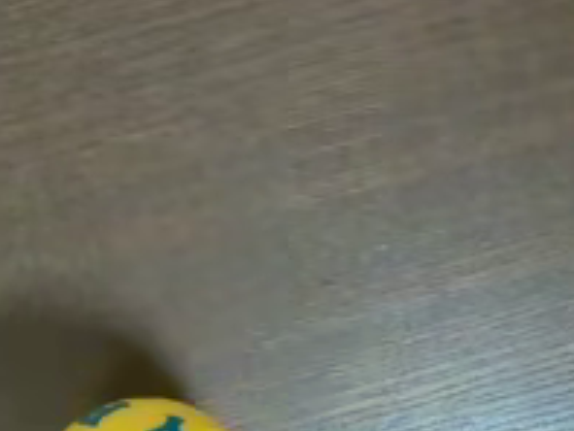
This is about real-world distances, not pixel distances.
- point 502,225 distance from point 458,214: 1.5 cm
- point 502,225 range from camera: 31.7 cm
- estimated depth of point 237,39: 29.9 cm
